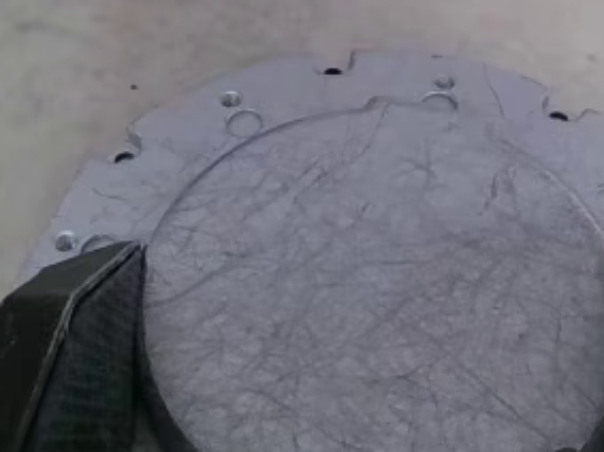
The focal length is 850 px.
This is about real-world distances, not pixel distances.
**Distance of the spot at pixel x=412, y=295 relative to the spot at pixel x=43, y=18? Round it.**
I'd say 0.12 metres.

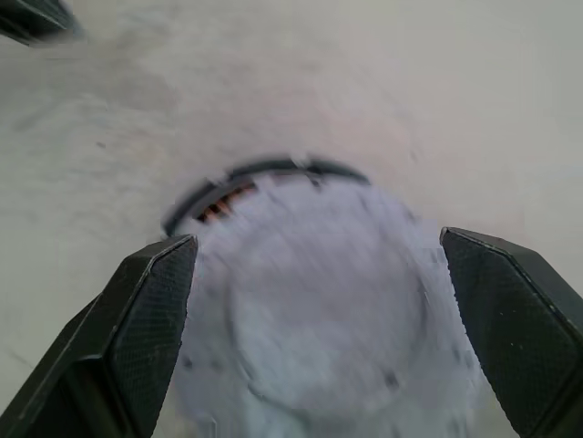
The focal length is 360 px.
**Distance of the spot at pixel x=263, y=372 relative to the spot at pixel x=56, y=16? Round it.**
I'd say 0.18 metres.

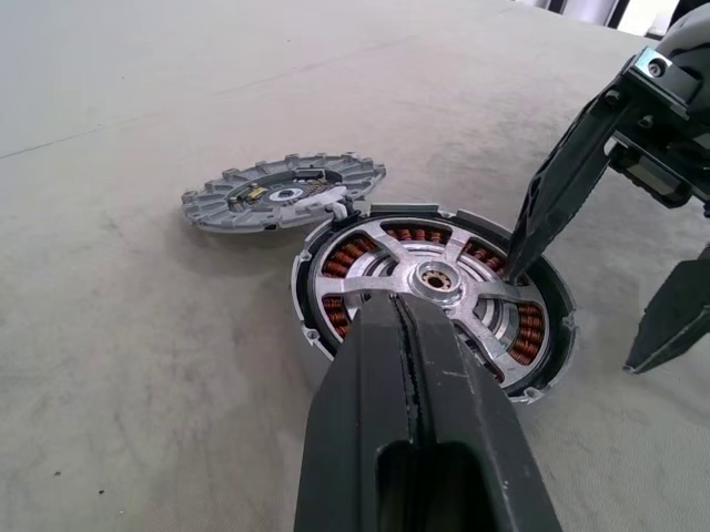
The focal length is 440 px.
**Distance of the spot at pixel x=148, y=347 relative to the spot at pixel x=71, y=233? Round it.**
I'd say 0.08 metres.

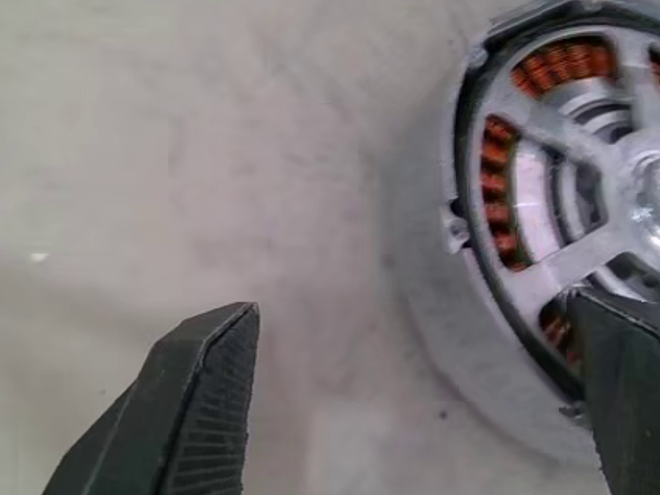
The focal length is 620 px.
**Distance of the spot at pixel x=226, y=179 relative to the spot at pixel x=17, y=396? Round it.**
I'd say 0.05 metres.

